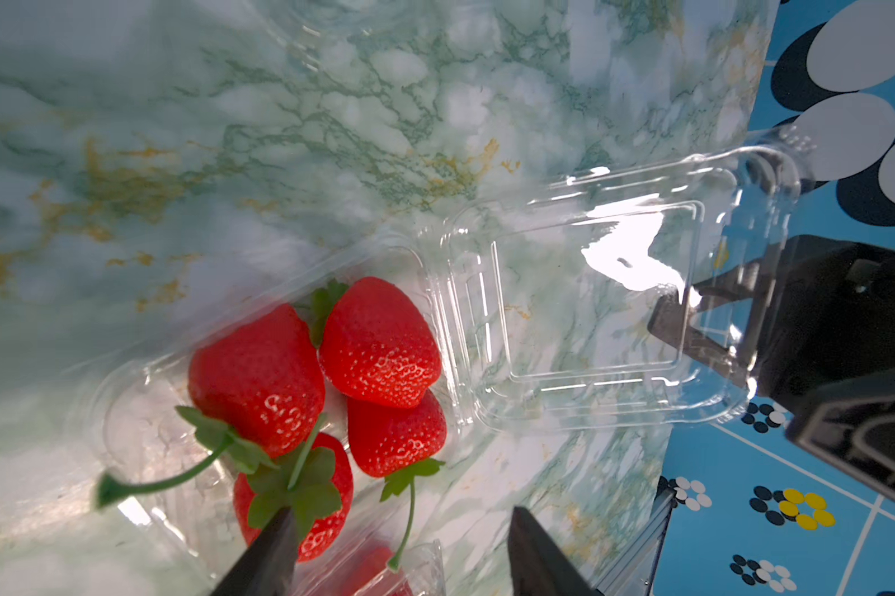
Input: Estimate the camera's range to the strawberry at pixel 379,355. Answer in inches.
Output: Roughly 4.8 inches
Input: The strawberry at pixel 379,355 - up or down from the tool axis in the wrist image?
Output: Up
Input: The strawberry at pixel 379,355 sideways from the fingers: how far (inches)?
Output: Left 0.2 inches
